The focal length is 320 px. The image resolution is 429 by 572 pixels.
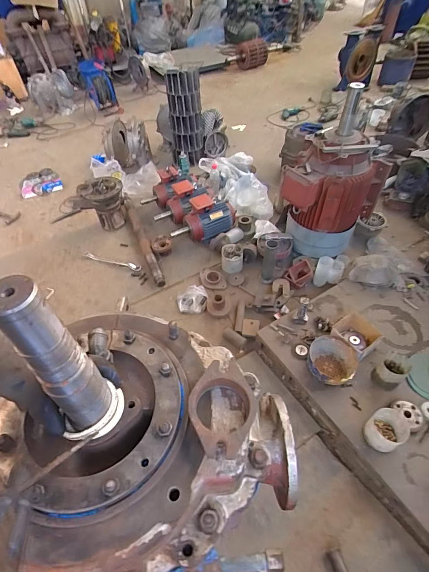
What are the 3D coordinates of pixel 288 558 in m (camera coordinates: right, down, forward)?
(0.211, 0.773, 0.903)

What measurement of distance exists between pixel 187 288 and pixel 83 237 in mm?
787

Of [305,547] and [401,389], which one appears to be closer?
[305,547]

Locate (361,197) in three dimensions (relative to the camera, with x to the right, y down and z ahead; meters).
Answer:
(0.674, -0.405, 1.458)

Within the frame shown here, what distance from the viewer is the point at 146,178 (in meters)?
2.10

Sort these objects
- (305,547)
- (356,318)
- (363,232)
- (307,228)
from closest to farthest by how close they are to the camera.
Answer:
(305,547), (356,318), (307,228), (363,232)

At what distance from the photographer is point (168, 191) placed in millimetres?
1842

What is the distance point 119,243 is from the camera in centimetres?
182.2

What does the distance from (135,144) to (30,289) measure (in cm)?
215.5

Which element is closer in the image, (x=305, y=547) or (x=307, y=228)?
(x=305, y=547)

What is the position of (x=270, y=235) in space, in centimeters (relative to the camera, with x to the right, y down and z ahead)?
(29.7, -26.9, 168.5)

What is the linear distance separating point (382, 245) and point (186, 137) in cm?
150.0

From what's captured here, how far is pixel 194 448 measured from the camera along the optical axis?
0.43 meters

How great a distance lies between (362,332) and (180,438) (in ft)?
3.51

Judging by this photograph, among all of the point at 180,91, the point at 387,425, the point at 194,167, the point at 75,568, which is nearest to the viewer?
the point at 75,568

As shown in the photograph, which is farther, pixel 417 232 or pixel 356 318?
pixel 417 232

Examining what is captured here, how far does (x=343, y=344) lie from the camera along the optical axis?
3.993ft

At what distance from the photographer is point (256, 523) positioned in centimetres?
96.4

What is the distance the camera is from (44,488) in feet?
1.23

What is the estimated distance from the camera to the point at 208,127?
242.5 cm

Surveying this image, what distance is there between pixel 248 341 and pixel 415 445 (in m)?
0.67

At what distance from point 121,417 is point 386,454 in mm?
958

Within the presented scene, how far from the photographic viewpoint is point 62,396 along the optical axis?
0.36m
